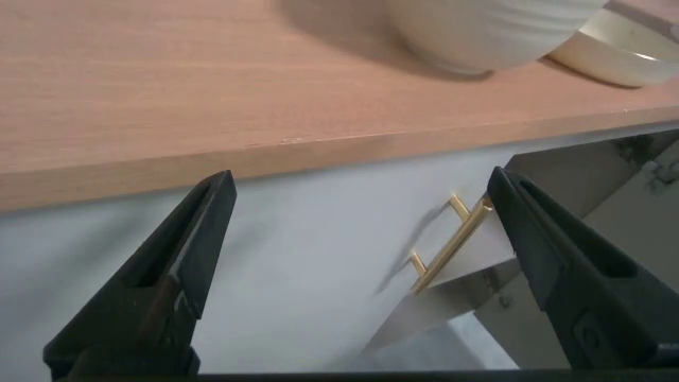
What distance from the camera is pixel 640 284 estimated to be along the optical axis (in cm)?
7.3

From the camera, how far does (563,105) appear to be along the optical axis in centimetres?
27.1

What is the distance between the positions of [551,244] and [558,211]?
0.013 metres

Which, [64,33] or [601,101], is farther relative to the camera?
[601,101]

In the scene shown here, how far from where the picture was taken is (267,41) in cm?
19.6

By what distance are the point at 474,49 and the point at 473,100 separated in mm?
39

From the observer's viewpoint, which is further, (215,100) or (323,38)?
(323,38)

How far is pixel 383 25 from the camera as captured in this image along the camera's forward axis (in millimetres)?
256

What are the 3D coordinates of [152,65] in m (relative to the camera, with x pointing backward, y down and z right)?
(-0.157, -0.060, -0.085)

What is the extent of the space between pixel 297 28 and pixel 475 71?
129mm

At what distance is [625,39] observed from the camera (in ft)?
1.251

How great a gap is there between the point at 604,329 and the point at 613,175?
64.8 centimetres

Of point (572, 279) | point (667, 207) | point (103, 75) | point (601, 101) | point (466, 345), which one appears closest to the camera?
point (572, 279)

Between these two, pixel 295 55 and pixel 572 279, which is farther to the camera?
pixel 295 55

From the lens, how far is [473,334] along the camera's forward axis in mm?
986

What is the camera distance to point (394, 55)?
232 mm

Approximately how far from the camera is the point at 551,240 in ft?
0.297

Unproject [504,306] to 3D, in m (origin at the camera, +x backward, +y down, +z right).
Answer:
(-0.837, 0.268, 0.407)

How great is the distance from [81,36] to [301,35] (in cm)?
11.3

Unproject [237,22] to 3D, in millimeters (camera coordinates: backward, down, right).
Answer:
(-200, -101, -59)

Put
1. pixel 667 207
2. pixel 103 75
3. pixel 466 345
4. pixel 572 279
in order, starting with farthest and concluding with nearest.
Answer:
pixel 466 345 → pixel 667 207 → pixel 103 75 → pixel 572 279

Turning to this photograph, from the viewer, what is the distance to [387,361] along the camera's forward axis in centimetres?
89.5

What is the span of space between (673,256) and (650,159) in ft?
0.488
